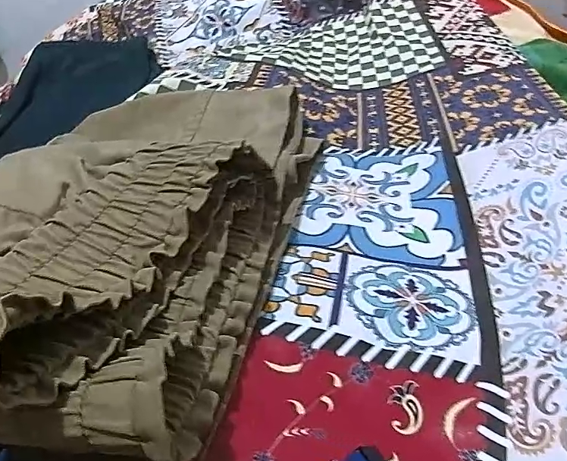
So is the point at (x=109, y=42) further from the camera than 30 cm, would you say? Yes
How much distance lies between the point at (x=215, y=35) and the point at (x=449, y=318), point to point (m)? 0.592 m
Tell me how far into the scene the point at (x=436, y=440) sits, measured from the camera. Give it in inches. 5.9 in
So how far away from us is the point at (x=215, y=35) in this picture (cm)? 66.2 cm
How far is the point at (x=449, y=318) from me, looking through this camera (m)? 0.200 m
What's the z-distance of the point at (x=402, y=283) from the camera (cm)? 21.8 cm
